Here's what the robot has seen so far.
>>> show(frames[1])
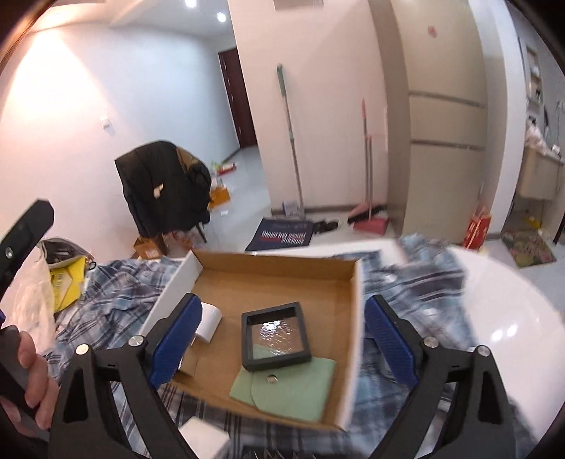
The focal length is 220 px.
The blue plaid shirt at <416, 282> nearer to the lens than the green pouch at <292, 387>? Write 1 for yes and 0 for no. 0
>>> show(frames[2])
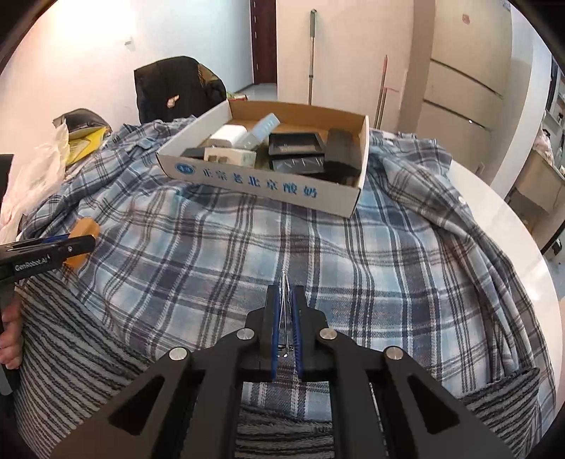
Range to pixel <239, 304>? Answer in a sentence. The depth at pixel <239, 304> is 15.0 cm.
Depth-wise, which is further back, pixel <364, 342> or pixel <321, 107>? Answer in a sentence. Comparing pixel <364, 342> with pixel <321, 107>, the object at greater depth is pixel <321, 107>.
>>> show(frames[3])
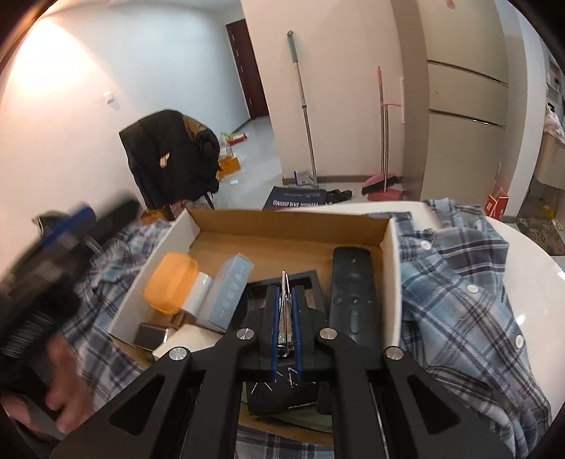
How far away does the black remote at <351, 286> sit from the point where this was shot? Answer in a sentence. Along the camera's viewing axis, the black remote at <351, 286> is 16.4 cm out.
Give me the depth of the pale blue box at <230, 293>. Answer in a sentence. From where the picture was taken, the pale blue box at <230, 293> is about 16.6 cm away.
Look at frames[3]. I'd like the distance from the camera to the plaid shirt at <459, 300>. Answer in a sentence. Relative to the camera, the plaid shirt at <459, 300> sits at a depth of 13.5 cm.
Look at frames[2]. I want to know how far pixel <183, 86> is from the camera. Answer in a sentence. The distance from the camera to pixel <183, 86> comes out to 105.8 cm.
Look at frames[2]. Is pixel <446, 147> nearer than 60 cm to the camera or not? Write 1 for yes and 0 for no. 0
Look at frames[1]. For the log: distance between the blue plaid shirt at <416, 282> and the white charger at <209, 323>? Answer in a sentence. The distance of the blue plaid shirt at <416, 282> from the white charger at <209, 323> is about 26.5 cm.
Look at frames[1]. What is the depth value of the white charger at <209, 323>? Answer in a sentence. The camera is separated from the white charger at <209, 323> by 23.3 cm.
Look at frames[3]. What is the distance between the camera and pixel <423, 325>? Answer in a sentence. Along the camera's viewing axis, pixel <423, 325> is 12.7 cm out.
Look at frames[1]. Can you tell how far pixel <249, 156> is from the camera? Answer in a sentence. Relative to the camera, pixel <249, 156> sits at a depth of 364.8 cm.
